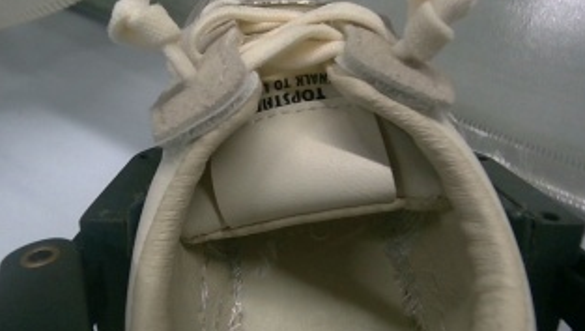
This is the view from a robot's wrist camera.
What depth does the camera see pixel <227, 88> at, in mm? 70 mm
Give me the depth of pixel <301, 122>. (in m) 0.077 m
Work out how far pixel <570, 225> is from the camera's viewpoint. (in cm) 6.9 cm
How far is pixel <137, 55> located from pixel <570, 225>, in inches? 8.9 in
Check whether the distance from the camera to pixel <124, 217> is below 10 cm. yes
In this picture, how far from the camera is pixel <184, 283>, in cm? 7.3 cm
